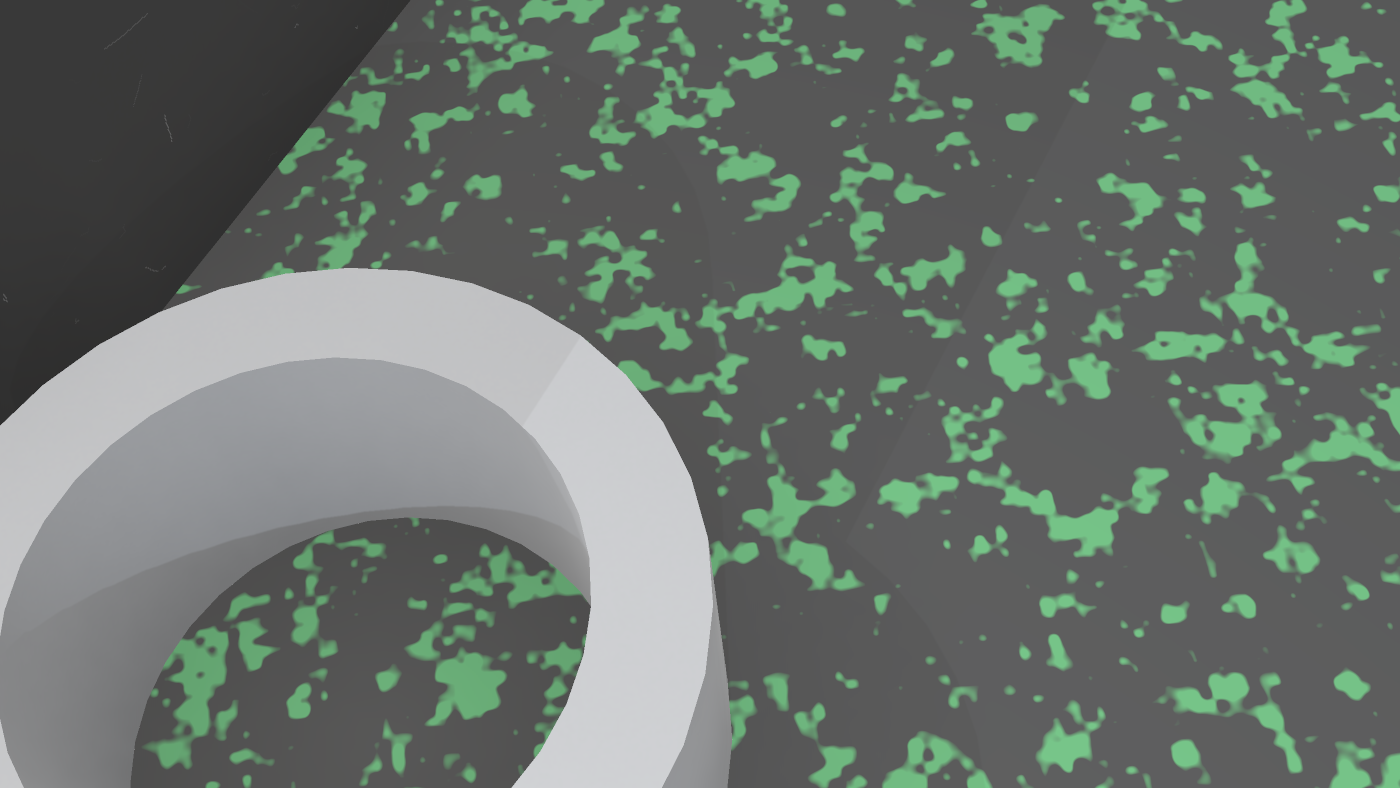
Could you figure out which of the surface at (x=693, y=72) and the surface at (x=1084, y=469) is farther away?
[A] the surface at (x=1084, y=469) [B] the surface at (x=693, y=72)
[B]
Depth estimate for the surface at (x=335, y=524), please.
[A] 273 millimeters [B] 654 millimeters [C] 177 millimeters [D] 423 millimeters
[A]
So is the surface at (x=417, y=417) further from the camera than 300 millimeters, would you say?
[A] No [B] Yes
[A]
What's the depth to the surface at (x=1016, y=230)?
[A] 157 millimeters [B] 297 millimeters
[B]
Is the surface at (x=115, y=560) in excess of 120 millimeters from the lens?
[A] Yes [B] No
[A]
